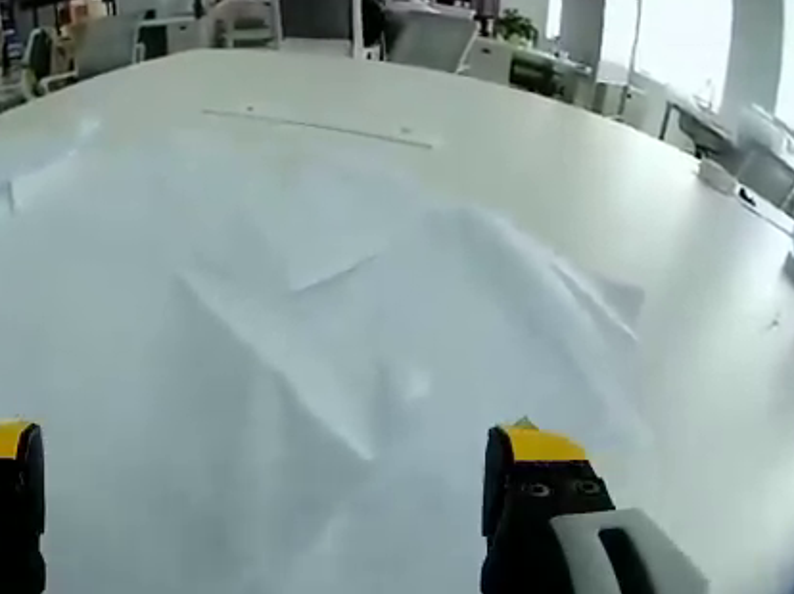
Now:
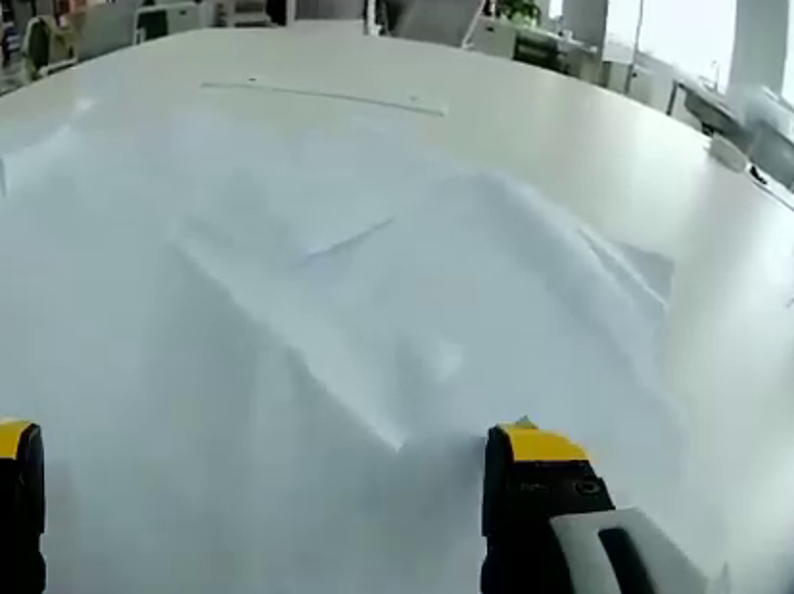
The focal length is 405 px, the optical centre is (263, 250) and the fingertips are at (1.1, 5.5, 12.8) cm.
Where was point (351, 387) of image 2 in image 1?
[335, 411]
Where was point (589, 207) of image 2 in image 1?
[568, 240]
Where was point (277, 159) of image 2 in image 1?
[271, 192]
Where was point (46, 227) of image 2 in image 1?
[56, 252]
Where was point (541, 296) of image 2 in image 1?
[513, 328]
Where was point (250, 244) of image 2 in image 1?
[244, 275]
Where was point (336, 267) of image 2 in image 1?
[324, 298]
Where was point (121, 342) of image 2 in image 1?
[125, 363]
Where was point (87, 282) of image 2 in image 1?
[95, 307]
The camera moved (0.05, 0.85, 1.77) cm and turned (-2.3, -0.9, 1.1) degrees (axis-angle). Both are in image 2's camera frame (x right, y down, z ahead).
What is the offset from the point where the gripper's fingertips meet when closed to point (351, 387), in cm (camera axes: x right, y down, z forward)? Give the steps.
Same point in image 1: (335, 411)
Lens distortion: too large to triangulate
Depth by eye ≈ 13.2 cm
Right of the camera ≈ 3.0 cm
Down from the camera ≈ 4.7 cm
Offset = (right, down, depth) - fingertips = (3.0, 4.7, 13.2) - (1.1, 5.5, 12.8) = (1.9, -0.8, 0.4) cm
Between the fingers? yes
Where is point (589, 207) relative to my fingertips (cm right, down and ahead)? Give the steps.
Same point in image 1: (568, 240)
Lens distortion: too large to triangulate
Depth by eye ≈ 21.8 cm
Right of the camera ≈ 23.3 cm
Down from the camera ≈ -3.1 cm
Offset = (right, down, depth) - fingertips = (23.3, -3.1, 21.8) - (1.1, 5.5, 12.8) = (22.2, -8.6, 9.0) cm
Between the fingers? no
